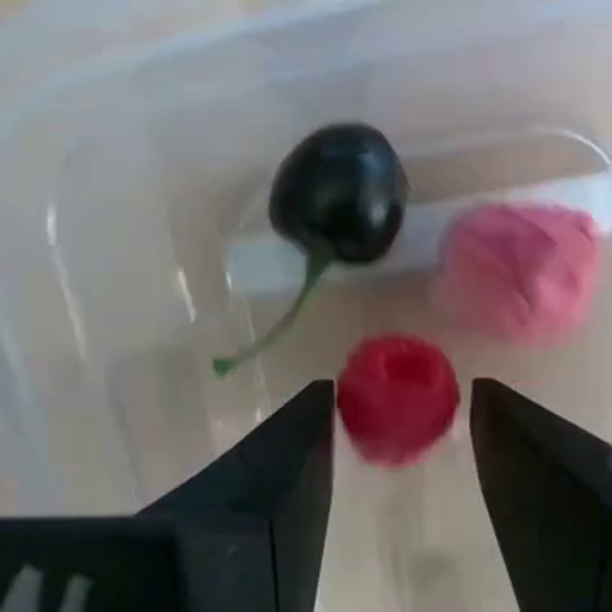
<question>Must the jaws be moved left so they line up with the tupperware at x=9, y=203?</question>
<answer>yes</answer>
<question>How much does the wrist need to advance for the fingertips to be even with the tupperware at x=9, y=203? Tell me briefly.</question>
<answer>Estimated 1.4 centimetres.</answer>
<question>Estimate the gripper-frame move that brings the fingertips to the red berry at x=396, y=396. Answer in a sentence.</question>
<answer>It's 0.2 centimetres left, 0.6 centimetres up and 0.7 centimetres back.</answer>
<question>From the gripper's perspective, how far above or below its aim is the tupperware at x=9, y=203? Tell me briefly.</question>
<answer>Around 3.7 centimetres up, I think.</answer>
